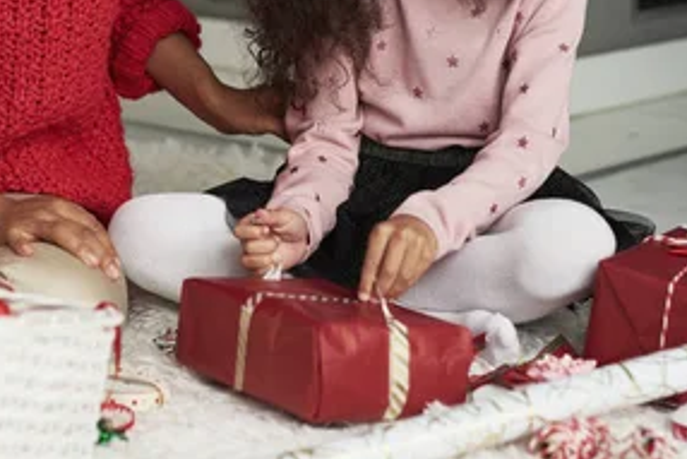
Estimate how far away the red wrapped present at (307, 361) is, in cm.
155.6
